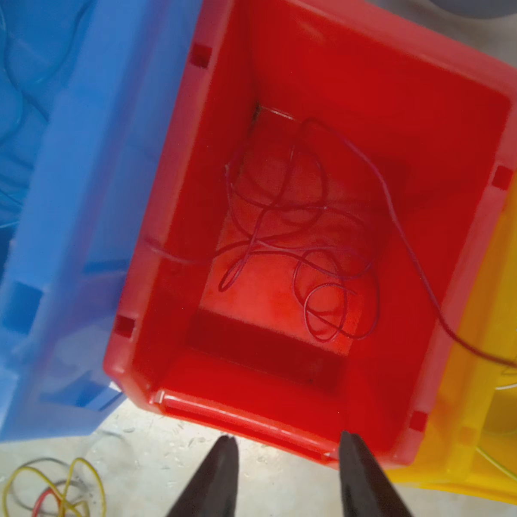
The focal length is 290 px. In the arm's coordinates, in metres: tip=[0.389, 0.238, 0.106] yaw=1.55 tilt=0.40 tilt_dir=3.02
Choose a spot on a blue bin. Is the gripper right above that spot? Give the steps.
Blue bin: pixel (1, 300)
Spot straight below the gripper: (286, 352)
Offset right in the image ≈ -0.067 m
Offset up in the image ≈ 0.048 m
Image right, in the arm's axes = (cos(yaw), sin(yaw)) = (cos(1.55), sin(1.55)) = (0.021, 1.000)
Image up, in the arm's axes = (-sin(yaw), cos(yaw)) = (-1.000, 0.021)
Move = offset right · image right + offset up · image up = -0.067 · (0.021, 1.000) + 0.048 · (-1.000, 0.021) = (-0.049, -0.066) m
New position = tip + move = (0.389, 0.238) + (-0.049, -0.066) = (0.340, 0.172) m
Distance to move = √((-0.049)² + (-0.066)²) = 0.082 m
Lined up (within 0.02 m)? 0.082 ≥ 0.02, so no
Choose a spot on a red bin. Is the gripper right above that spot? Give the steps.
Red bin: pixel (271, 332)
Spot straight below the gripper: (286, 352)
Offset right in the image ≈ -0.009 m
Offset up in the image ≈ 0.012 m
Image right, in the arm's axes = (cos(yaw), sin(yaw)) = (cos(1.55), sin(1.55)) = (0.021, 1.000)
Image up, in the arm's axes = (-sin(yaw), cos(yaw)) = (-1.000, 0.021)
Move = offset right · image right + offset up · image up = -0.009 · (0.021, 1.000) + 0.012 · (-1.000, 0.021) = (-0.012, -0.009) m
New position = tip + move = (0.389, 0.238) + (-0.012, -0.009) = (0.377, 0.229) m
Distance to move = √((-0.012)² + (-0.009)²) = 0.015 m
Lined up (within 0.02 m)? 0.015 < 0.02, so yes
